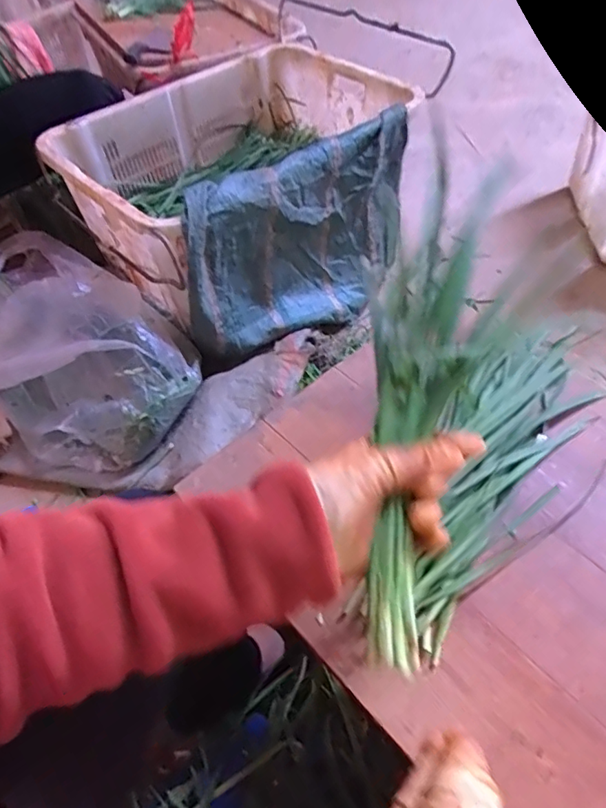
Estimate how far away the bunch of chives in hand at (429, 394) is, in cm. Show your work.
Opposite edges: (439, 121), (401, 673)
Actual size ≈ 36.8 cm
Size in pixels = √((439 - 401)² + (673 - 121)²) = 553 px
Focal length ≈ 530 px
Distance = focal length × actual size / size in pixels = 530 × 36.8 / 553 = 35.3 cm
